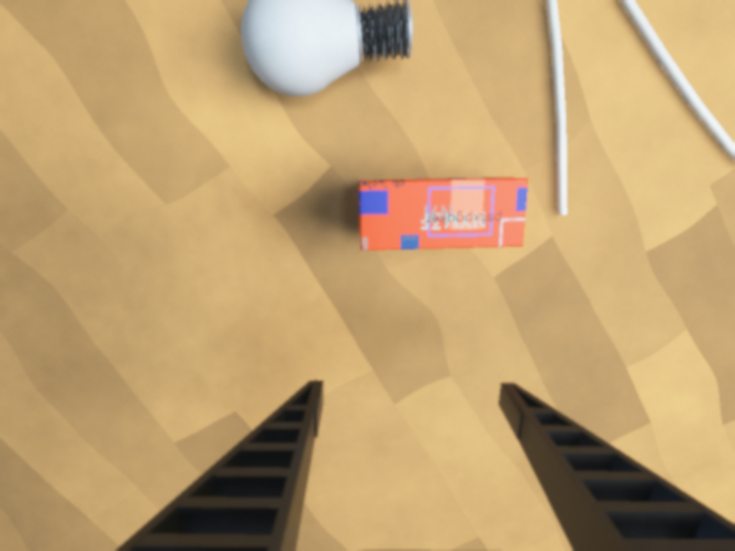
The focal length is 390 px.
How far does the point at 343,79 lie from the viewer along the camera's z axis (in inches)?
8.56

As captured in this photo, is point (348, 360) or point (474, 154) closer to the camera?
point (474, 154)

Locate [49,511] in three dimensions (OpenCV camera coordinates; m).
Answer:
(-0.233, 0.173, 0.284)

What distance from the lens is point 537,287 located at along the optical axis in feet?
0.823

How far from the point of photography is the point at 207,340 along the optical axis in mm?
254

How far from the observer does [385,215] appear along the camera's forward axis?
0.183 meters

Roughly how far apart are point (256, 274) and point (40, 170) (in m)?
0.136

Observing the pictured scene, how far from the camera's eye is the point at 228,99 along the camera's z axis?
219mm

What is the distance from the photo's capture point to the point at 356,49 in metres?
0.183

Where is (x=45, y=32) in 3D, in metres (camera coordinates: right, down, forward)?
(-0.173, -0.131, 0.208)

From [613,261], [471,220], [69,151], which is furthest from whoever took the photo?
[613,261]

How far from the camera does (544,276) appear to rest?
24.9cm

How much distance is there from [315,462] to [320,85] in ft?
0.805

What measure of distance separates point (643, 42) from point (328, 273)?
8.75 inches

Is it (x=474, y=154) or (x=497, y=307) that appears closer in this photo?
(x=474, y=154)

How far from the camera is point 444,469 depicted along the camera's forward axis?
284mm

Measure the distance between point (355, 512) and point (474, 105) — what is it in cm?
29.3
